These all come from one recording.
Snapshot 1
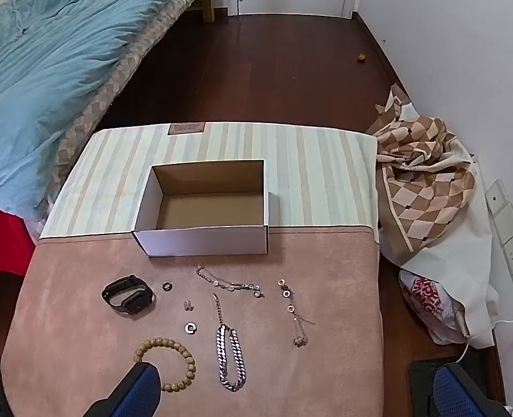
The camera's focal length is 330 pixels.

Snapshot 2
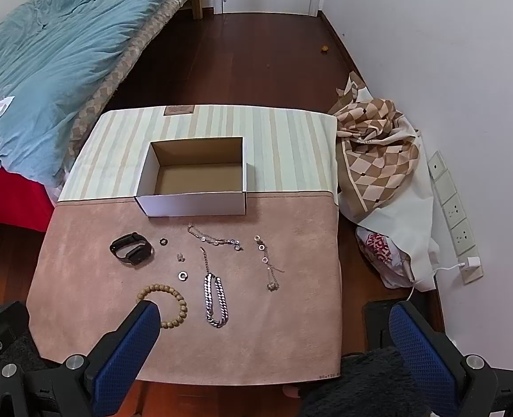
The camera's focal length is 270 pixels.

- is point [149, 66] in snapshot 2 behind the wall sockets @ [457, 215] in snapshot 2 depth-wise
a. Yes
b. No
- a
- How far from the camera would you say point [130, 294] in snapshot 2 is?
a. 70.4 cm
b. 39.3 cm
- b
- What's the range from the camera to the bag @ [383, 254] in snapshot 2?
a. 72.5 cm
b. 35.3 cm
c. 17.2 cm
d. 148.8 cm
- a
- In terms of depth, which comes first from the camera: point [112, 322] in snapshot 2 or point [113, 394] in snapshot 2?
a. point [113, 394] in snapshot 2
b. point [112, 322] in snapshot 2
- a
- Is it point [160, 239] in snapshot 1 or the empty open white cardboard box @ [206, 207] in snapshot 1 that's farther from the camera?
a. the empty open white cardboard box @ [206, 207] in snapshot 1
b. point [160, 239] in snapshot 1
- a
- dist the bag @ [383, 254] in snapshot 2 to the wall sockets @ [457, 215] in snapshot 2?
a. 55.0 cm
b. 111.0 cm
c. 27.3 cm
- c
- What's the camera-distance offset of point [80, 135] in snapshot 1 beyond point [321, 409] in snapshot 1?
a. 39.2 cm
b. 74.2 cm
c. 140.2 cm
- a
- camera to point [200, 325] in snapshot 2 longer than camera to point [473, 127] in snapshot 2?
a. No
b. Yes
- a
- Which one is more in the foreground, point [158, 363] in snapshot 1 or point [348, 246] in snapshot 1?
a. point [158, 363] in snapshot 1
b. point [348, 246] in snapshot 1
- a
